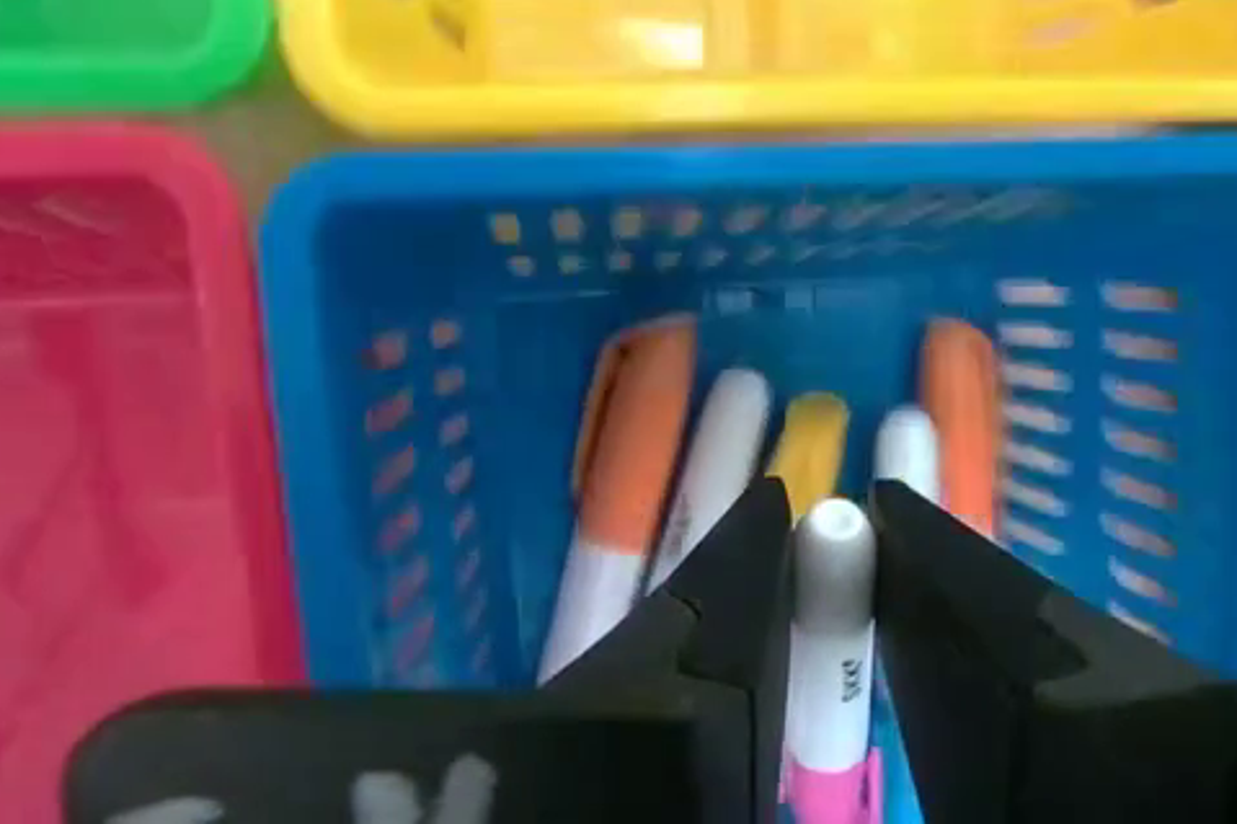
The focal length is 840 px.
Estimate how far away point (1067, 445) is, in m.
0.134
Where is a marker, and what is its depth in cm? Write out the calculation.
Location: (644, 370)
Edge pixels: (575, 492), (659, 510)
Size in the image = sqrt((659 - 575)^2 + (510 - 492)^2) = 86 px
True size: about 1.4 cm
Distance from the camera = focal length * true size / size in the image = 840 * 1.4 / 86 = 13.7 cm
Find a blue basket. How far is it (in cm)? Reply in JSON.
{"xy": [528, 244], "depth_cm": 10.6}
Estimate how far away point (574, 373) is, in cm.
14.0
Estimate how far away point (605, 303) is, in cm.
14.0
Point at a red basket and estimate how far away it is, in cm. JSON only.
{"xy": [104, 579], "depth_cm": 13.1}
